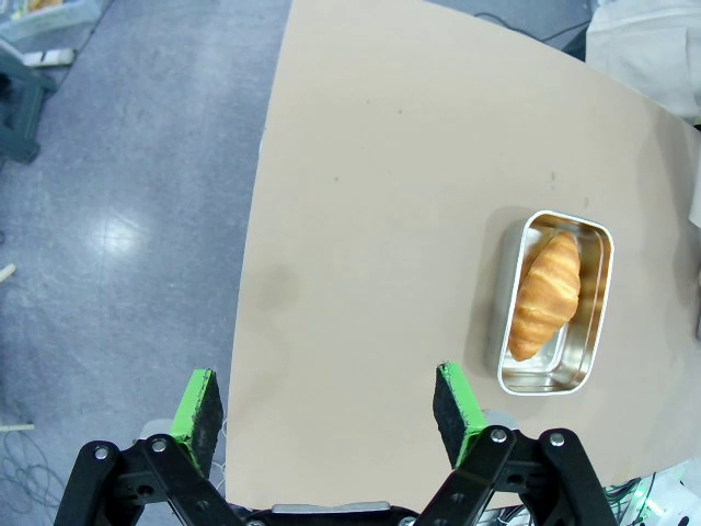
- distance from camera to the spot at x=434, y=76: 37.6 cm.
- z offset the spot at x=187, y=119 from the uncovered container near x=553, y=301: 81.4 cm.
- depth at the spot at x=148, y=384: 122.4 cm.
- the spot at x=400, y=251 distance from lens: 38.8 cm.
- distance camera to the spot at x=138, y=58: 113.2 cm.
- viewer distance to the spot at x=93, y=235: 116.4 cm.
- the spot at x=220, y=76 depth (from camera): 117.5 cm.
